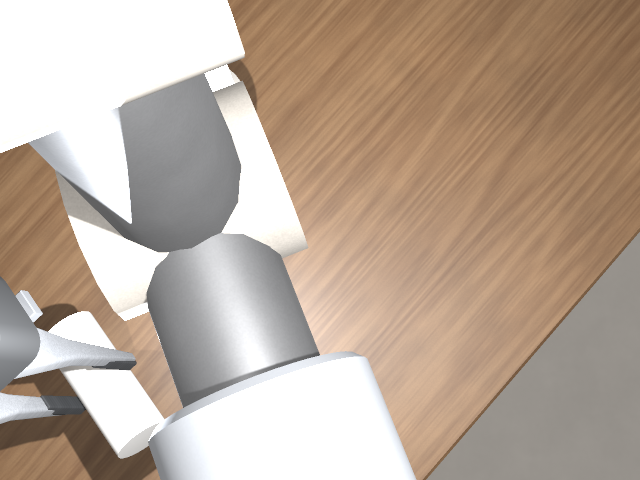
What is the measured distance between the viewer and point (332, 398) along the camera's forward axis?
306 millimetres

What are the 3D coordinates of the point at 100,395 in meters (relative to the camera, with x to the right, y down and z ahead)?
(-0.114, 0.081, 0.548)

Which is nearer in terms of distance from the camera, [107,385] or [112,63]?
[112,63]

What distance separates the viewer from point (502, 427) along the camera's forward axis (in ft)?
4.923

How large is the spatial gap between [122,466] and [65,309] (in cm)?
10.7

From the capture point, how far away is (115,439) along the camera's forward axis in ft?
1.780

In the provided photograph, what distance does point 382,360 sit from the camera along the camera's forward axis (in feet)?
2.218

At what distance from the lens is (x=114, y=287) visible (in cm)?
33.1

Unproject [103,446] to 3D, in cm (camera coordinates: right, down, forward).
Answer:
(-13.8, 13.2, 67.1)

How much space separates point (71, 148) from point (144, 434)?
0.339 metres

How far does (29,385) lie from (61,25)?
1.751 ft

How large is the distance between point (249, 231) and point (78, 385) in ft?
0.847

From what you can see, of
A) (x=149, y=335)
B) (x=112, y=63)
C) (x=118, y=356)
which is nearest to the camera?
(x=112, y=63)

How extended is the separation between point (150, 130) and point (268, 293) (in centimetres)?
10.2

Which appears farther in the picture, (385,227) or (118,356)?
(385,227)

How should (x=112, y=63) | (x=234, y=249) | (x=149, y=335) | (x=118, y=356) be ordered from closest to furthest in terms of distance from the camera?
(x=112, y=63) < (x=234, y=249) < (x=118, y=356) < (x=149, y=335)

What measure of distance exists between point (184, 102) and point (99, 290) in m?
0.456

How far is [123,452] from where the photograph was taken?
54.8 cm

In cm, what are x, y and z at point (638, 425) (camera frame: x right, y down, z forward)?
(45.5, 26.5, 150.0)

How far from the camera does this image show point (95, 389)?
0.549 m

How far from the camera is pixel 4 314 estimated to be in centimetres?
41.5

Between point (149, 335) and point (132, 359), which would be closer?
point (132, 359)

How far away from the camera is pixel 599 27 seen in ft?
2.289
